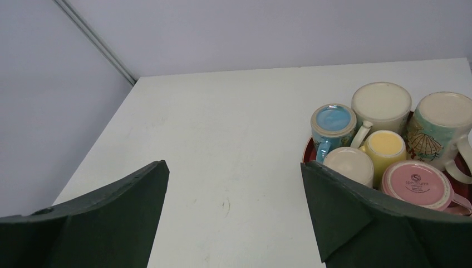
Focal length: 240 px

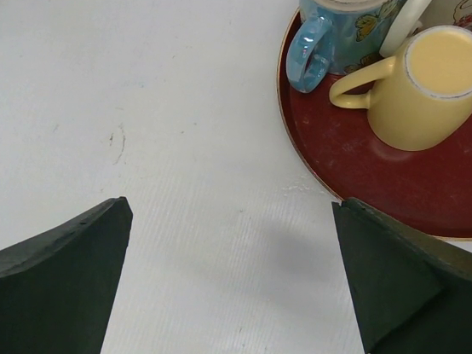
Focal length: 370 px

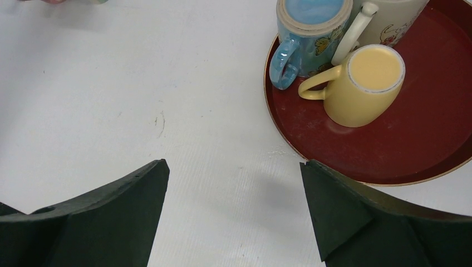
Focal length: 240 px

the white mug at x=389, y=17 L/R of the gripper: right
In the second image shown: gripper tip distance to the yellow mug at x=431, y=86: 18.5cm
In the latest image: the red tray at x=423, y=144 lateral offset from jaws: 25.6cm right
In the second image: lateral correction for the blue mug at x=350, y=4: right
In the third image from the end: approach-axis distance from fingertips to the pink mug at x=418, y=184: 8.8cm
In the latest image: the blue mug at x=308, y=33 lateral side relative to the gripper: right
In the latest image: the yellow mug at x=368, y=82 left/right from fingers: 14.2cm right
